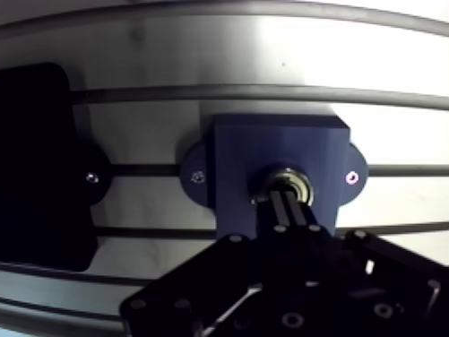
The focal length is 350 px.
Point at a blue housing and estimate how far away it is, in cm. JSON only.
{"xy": [282, 143], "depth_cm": 18.3}
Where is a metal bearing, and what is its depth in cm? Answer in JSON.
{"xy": [300, 182], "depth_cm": 18.3}
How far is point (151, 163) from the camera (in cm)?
21.7
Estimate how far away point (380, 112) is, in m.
0.198
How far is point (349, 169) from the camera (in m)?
0.205
